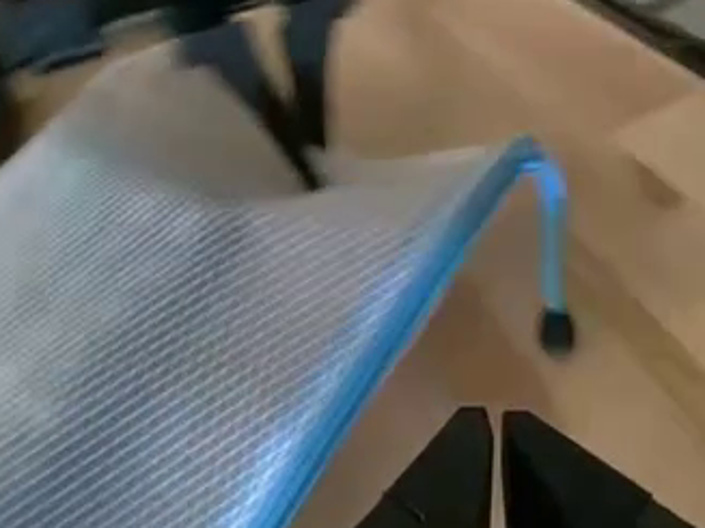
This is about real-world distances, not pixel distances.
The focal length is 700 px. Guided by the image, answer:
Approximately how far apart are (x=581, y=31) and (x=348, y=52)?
0.453 ft

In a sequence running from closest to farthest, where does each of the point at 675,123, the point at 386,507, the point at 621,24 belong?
the point at 386,507 → the point at 675,123 → the point at 621,24

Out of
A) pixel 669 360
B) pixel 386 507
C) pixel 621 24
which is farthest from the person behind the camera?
pixel 621 24

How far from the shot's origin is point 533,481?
0.078 m

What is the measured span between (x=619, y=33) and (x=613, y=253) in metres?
0.151

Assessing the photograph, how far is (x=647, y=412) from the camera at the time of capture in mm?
203

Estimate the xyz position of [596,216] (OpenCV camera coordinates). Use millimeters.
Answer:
(96, -19, 267)

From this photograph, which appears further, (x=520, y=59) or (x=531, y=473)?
(x=520, y=59)

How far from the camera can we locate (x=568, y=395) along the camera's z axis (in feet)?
0.714

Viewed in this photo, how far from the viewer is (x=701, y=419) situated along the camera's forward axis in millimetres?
196

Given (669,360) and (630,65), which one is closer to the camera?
(669,360)

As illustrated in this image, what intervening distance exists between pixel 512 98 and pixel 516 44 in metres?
0.049

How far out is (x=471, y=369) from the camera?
0.783ft

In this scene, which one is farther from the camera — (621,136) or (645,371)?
(621,136)

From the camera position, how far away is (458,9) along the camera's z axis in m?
0.420

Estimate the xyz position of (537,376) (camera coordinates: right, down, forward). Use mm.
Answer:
(62, 38, 227)

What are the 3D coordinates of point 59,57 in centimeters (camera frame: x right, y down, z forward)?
(-10.3, -7.3, 26.6)

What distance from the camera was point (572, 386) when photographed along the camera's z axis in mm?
219

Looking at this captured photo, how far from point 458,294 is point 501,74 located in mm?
147

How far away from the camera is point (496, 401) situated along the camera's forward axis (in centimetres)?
22.6

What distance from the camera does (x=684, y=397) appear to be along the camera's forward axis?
0.202 m

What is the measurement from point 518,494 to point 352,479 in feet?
0.488

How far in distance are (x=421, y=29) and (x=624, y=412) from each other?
28.3cm
